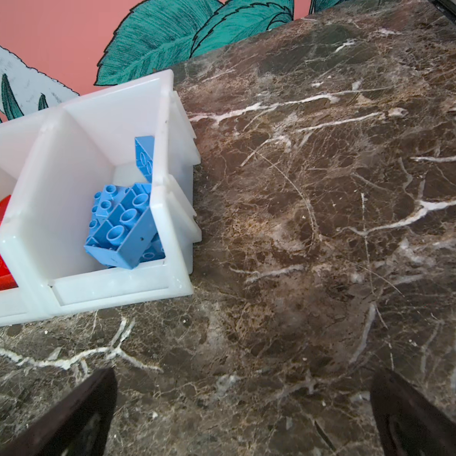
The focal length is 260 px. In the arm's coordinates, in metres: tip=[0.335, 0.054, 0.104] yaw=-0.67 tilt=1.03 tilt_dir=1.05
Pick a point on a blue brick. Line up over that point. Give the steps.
Blue brick: at (144, 141)
Going straight down, the gripper lands at: (272, 389)
Gap right in the picture ~ -0.112 m
Gap up in the picture ~ 0.209 m
Picture right, in the arm's axes = (cos(yaw), sin(yaw)) = (cos(-0.67), sin(-0.67)) = (0.784, -0.621)
Picture up, in the arm's axes = (-sin(yaw), cos(yaw)) = (0.621, 0.784)
Move = gap right * picture right + gap up * picture up = -0.112 * (0.784, -0.621) + 0.209 * (0.621, 0.784) = (0.042, 0.233) m
Target = tip + move = (0.335, 0.054) + (0.042, 0.233) = (0.377, 0.287) m
Distance to move = sqrt(0.042**2 + 0.233**2) = 0.237 m
Lined up already (within 0.02 m)? 0.237 >= 0.02, so no
